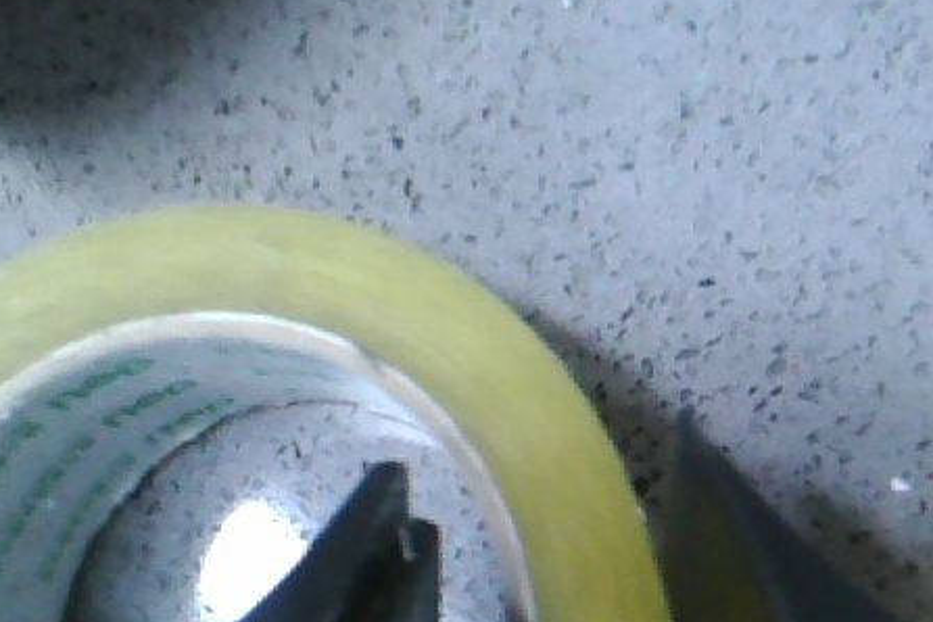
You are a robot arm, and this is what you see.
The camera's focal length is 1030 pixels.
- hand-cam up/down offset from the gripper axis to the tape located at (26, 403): 8 millimeters up.
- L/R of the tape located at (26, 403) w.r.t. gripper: Left.
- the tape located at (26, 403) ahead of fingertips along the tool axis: 15 millimeters.
